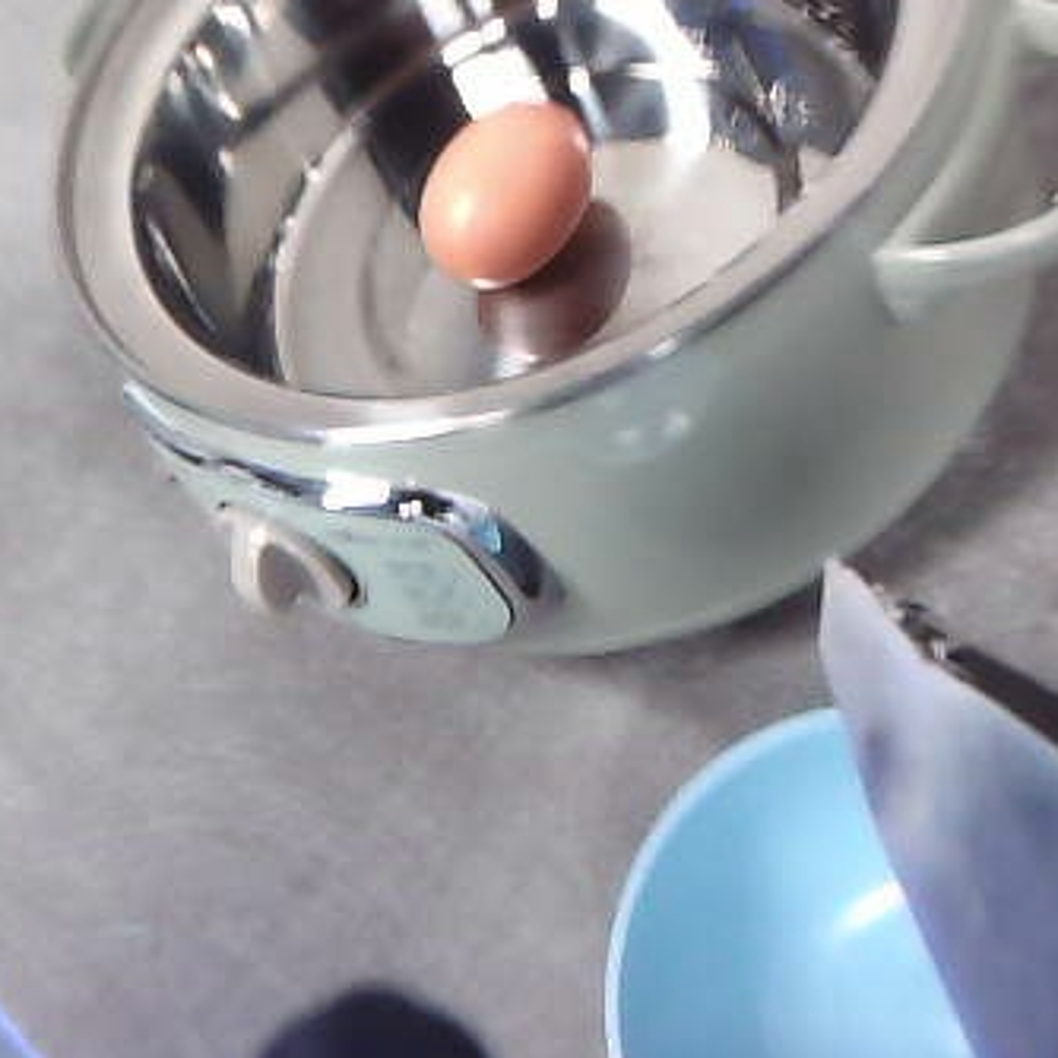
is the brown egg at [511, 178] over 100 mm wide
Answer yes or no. No.
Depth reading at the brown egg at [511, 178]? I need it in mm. 386
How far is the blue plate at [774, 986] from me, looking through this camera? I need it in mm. 317
